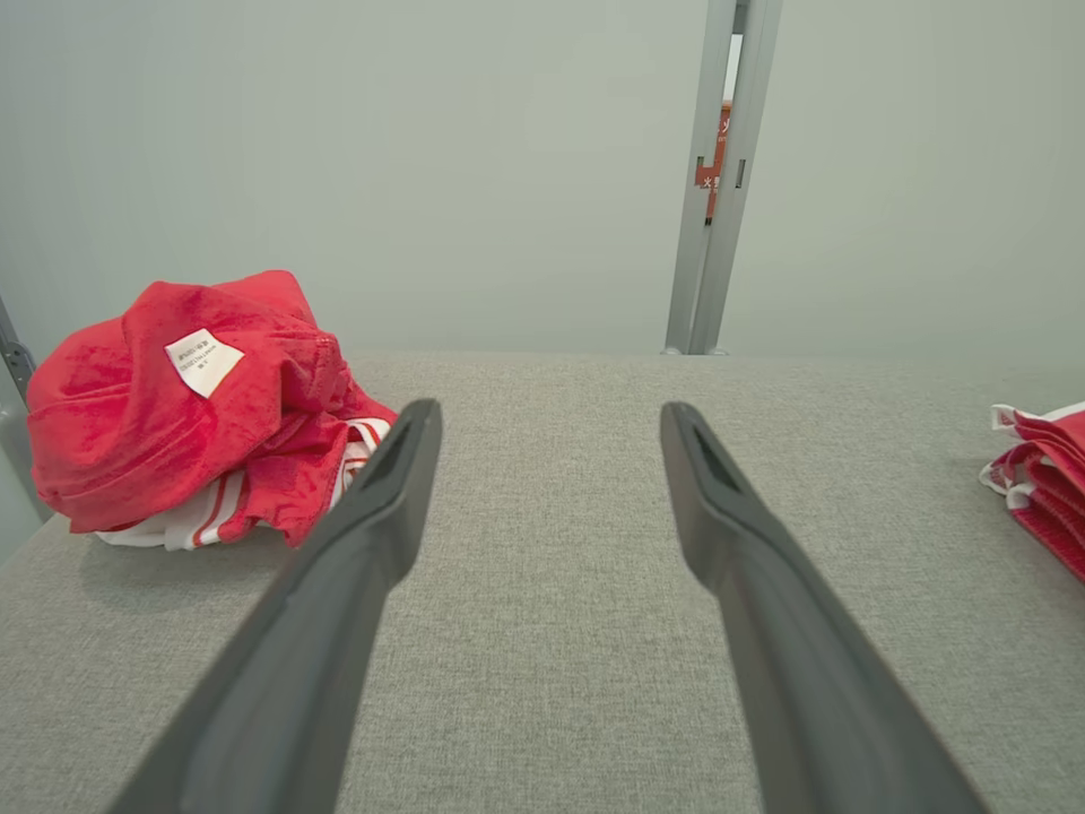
the garment @ (199, 403) estimated length: 173 millimeters
width of the garment @ (199, 403): 122 millimeters
